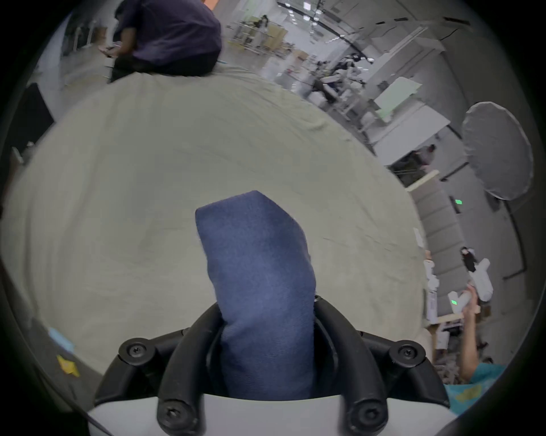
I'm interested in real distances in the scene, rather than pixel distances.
dist pixel (255, 88) to pixel (159, 235): 67.9 centimetres.
pixel (255, 88) z distance from camera: 53.6 centimetres.
dist pixel (157, 116) to pixel (286, 137): 35.1 centimetres.
